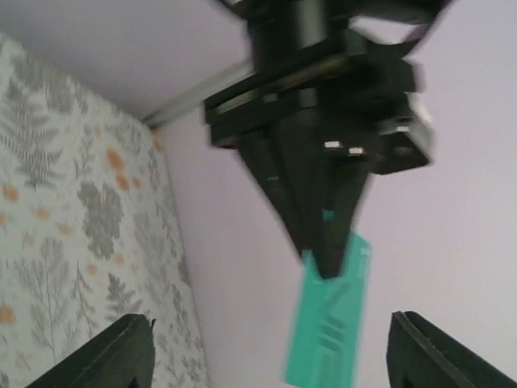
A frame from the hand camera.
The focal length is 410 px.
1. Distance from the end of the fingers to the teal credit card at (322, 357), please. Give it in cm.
10.7 centimetres
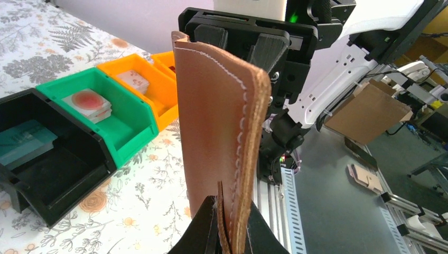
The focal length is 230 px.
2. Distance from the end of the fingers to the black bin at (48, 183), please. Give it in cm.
38.0 centimetres
